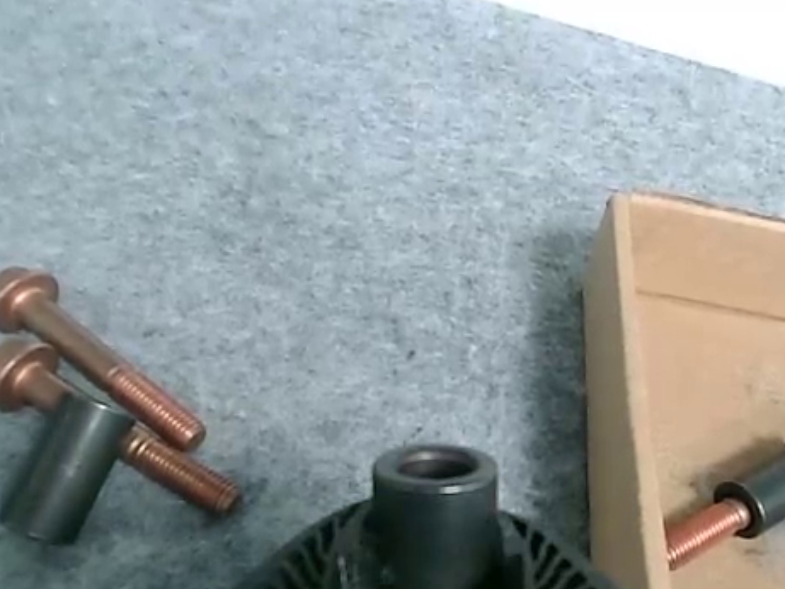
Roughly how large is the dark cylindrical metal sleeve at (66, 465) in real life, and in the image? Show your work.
Physical size ≈ 3.3 cm
Edge pixels: (30, 536), (98, 404)
Apparent size = sqrt((98 - 30)^2 + (536 - 404)^2) = 148 px
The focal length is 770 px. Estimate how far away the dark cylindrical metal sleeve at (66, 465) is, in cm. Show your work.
Distance = focal length * physical size / apparent size = 770 * 3.3 / 148 = 17.2 cm
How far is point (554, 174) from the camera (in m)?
0.319
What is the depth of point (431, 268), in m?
0.269
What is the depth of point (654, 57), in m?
0.400
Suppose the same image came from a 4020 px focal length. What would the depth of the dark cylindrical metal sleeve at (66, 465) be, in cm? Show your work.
Distance = focal length * physical size / apparent size = 4020 * 3.3 / 148 = 89.6 cm
